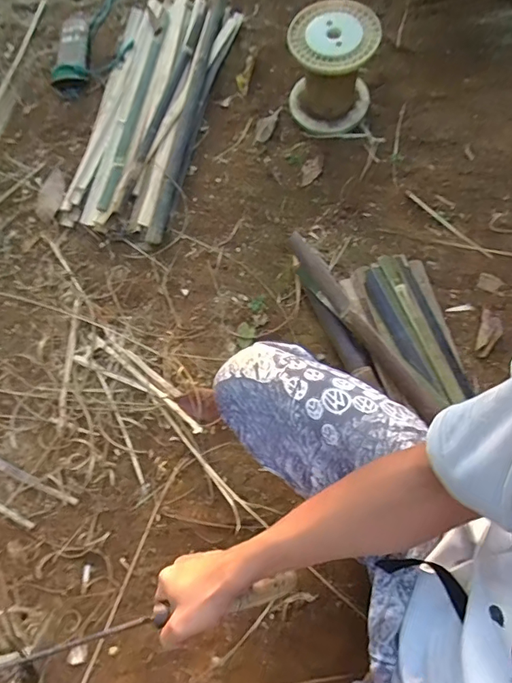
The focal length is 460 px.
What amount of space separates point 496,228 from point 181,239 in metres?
0.705

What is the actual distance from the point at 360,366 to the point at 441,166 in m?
0.577

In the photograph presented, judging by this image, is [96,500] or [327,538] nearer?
[327,538]

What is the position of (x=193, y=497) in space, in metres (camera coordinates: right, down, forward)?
(-0.112, 0.280, 0.821)

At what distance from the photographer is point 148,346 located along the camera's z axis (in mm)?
951

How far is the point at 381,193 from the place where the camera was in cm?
108.1

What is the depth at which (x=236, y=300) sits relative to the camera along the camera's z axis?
3.282 ft

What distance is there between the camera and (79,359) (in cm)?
95.8

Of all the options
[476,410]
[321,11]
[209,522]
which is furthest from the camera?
[321,11]

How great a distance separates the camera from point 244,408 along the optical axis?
0.574m

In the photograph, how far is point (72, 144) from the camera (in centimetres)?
121.6

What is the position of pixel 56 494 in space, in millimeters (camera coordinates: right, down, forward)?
(-365, 280, 837)

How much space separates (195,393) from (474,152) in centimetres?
88.3

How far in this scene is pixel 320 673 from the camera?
2.380 ft

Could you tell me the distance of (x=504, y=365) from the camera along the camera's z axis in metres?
0.886

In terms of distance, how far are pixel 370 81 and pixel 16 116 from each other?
960 millimetres

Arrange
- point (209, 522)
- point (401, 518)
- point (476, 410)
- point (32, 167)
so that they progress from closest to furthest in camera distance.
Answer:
point (476, 410)
point (401, 518)
point (209, 522)
point (32, 167)

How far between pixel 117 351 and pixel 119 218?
1.108 feet

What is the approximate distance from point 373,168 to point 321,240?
27.3cm

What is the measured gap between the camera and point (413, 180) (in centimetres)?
109.3

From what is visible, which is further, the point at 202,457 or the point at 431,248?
the point at 431,248

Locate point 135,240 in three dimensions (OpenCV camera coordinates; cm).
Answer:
(-28.2, -23.6, 107.1)
